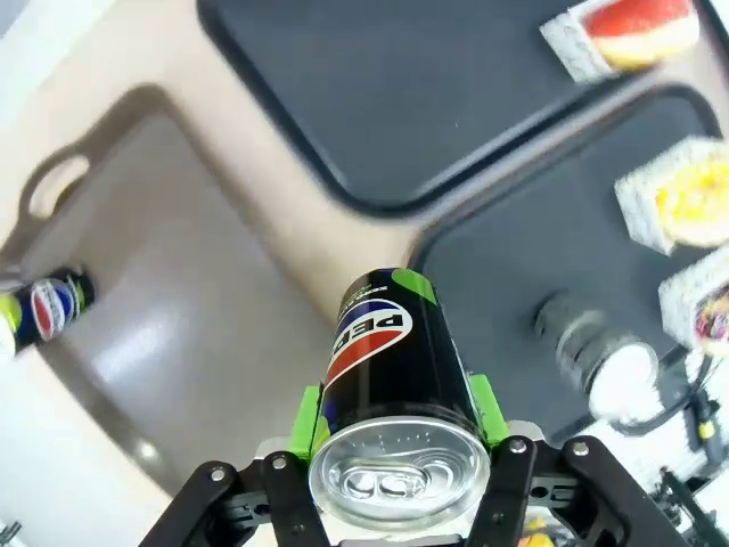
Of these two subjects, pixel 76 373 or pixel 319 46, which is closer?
pixel 319 46

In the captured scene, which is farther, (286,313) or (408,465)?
(286,313)

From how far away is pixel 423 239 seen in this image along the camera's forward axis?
30.8 cm

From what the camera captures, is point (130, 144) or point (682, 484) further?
point (682, 484)

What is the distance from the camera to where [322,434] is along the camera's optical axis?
0.104m

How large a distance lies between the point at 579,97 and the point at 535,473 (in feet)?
0.944

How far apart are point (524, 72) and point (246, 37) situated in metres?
0.207

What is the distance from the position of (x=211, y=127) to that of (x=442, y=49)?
0.180 meters

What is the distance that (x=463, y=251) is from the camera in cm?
31.1

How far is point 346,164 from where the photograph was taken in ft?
0.956

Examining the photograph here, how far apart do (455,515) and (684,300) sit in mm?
317

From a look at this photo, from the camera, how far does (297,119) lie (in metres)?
0.281

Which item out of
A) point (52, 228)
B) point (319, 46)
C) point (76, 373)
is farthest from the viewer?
point (76, 373)

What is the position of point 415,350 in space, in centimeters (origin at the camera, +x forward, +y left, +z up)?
(12.6, -1.6, -2.2)

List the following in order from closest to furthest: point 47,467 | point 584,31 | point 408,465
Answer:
point 408,465 → point 584,31 → point 47,467

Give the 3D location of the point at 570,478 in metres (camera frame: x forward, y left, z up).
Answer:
(0.085, -0.051, -0.049)

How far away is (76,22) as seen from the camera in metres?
0.247

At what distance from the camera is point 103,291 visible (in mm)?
325

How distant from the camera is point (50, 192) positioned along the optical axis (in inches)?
11.58

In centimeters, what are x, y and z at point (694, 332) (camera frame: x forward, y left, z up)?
(27.7, -28.8, -4.6)

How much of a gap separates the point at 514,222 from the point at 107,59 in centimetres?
35.9

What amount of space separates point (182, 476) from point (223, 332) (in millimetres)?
203

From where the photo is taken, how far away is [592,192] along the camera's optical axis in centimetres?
29.3
